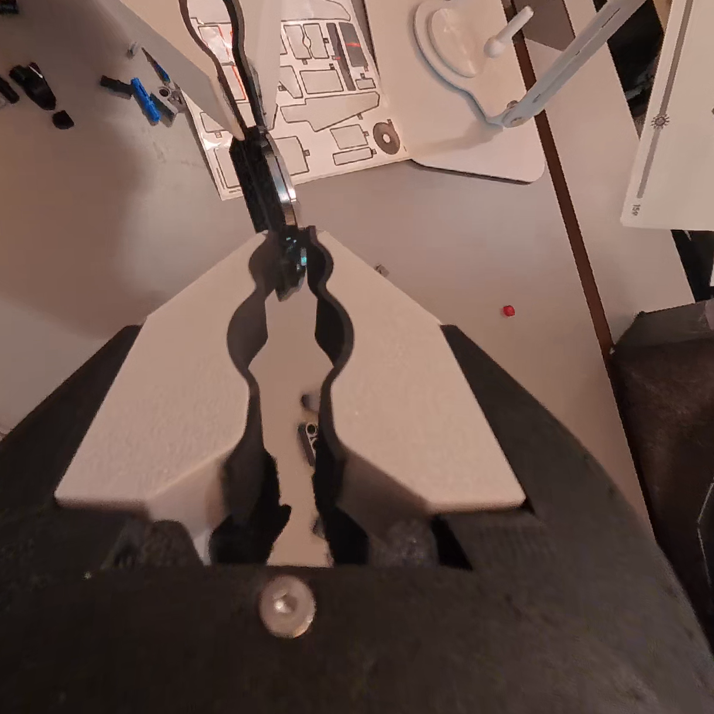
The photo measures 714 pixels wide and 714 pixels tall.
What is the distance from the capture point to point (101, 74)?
0.675ft

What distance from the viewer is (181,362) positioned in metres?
0.08

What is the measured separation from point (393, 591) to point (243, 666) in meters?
0.02

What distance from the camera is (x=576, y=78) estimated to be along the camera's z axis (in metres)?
0.47

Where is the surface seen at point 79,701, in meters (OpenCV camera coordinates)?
(-0.026, 0.031, 0.045)

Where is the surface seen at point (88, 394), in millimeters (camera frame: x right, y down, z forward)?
(-45, 6, 75)

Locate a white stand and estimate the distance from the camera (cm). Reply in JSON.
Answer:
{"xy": [447, 58], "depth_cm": 34.5}

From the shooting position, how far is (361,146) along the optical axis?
294 mm

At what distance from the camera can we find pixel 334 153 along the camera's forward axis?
0.925 ft

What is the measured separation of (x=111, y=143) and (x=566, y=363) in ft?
1.12

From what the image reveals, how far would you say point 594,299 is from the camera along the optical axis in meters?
0.42

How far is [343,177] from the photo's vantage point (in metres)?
0.29

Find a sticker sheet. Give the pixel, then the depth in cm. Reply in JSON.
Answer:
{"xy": [332, 83], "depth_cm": 28.9}

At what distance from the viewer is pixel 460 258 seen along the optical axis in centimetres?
33.5
